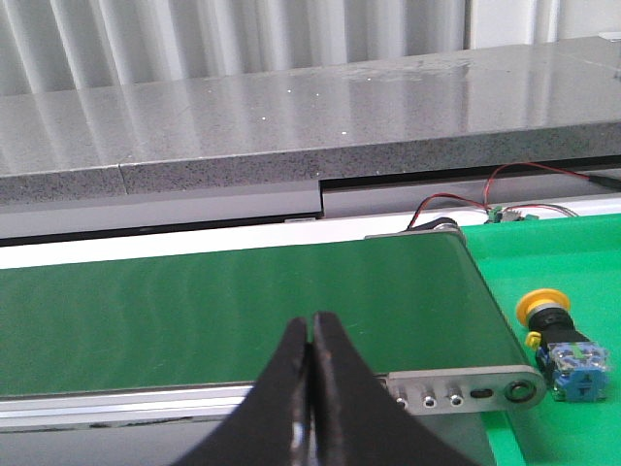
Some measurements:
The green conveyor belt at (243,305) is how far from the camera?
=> ~32.8 centimeters
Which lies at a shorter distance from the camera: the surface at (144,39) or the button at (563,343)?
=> The button at (563,343)
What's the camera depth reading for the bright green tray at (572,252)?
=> ~45.7 centimeters
